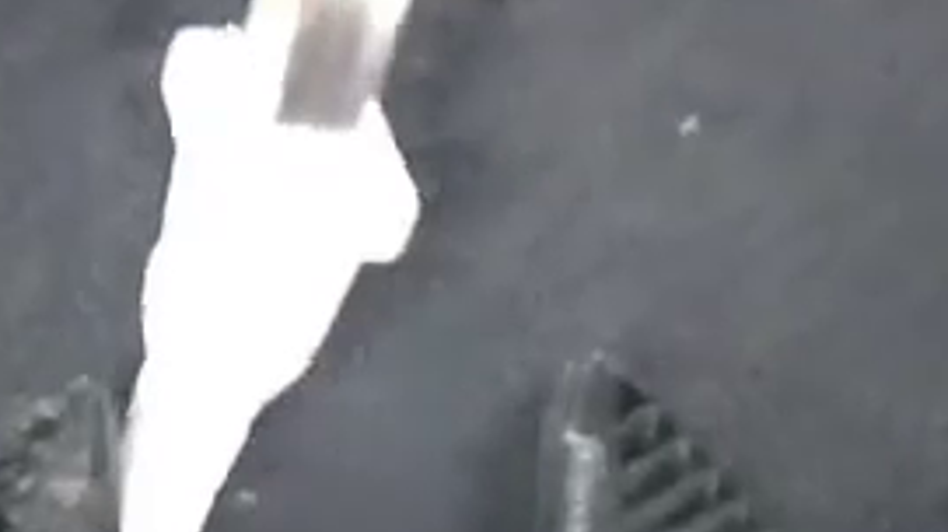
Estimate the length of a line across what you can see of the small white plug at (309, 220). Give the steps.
Physical size ≈ 1.8 cm
Edges: (167, 206), (411, 230)
Size in the image = √((411 - 167)² + (230 - 206)²) = 245 px
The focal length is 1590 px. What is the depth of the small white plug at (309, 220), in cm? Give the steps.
Depth = focal length × physical size / size in the image = 1590 × 1.8 / 245 = 11.7 cm
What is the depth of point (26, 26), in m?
0.114
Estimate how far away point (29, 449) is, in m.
0.118
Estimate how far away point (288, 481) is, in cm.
12.8
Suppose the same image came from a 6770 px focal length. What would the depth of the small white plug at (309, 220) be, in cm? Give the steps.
Depth = focal length × physical size / size in the image = 6770 × 1.8 / 245 = 49.7 cm
